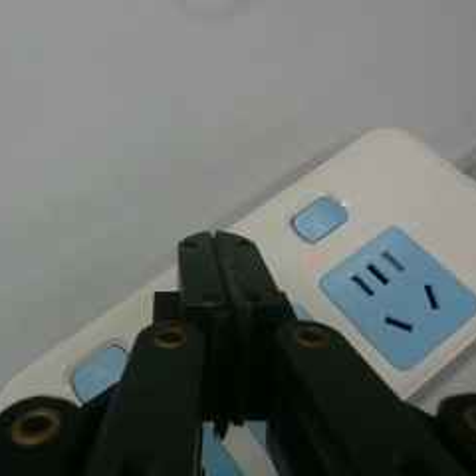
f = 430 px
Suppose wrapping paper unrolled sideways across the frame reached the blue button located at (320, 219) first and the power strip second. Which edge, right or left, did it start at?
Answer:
left
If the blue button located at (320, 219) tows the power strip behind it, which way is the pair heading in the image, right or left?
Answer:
left
